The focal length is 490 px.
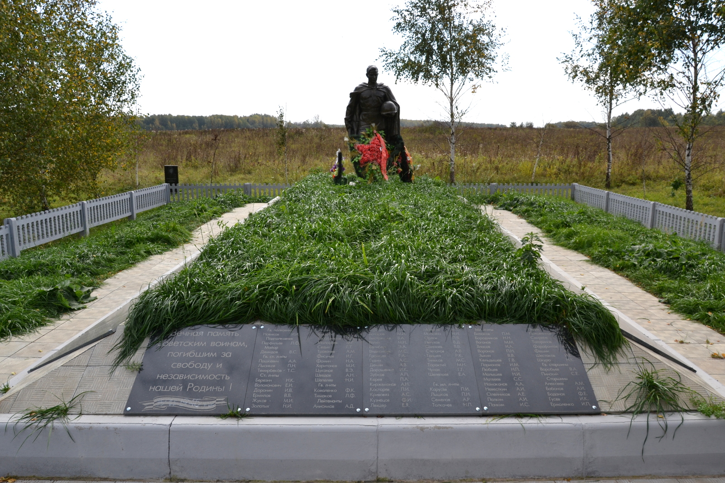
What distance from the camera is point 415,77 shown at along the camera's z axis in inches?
718

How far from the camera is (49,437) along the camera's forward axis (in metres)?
2.89

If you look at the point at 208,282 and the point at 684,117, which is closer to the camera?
the point at 208,282

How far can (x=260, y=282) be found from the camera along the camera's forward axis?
3846 mm

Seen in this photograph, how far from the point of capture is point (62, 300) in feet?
18.2

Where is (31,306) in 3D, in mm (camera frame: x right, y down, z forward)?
(-3655, 721, 5402)

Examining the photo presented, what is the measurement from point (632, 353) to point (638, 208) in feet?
28.2

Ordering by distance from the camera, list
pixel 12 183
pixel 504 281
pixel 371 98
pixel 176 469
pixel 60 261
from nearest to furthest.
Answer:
1. pixel 176 469
2. pixel 504 281
3. pixel 60 261
4. pixel 12 183
5. pixel 371 98

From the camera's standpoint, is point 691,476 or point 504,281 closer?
point 691,476

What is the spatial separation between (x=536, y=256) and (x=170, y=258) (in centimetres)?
594

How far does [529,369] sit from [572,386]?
280mm

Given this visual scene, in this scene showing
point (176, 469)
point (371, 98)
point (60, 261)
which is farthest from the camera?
point (371, 98)

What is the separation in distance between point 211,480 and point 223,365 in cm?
71

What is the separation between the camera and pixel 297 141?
29.0 m

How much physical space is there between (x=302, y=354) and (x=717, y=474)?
2.66 metres

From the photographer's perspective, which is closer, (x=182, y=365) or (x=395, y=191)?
(x=182, y=365)

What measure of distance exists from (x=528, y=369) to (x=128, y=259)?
6.62 m

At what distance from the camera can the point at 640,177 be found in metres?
17.9

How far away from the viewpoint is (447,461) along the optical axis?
9.45ft

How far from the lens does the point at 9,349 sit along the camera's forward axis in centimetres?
454

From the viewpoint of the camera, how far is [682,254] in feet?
22.9

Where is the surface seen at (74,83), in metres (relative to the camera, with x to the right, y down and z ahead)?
(-6.10, -3.36, 10.36)

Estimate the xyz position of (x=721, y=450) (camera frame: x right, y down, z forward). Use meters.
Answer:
(2.17, 1.27, 2.96)
